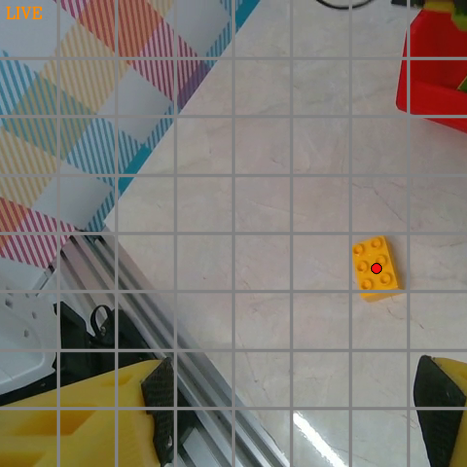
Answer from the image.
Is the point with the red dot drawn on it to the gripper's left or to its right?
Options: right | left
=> right
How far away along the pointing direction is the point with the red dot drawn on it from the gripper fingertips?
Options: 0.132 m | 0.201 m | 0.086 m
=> 0.201 m
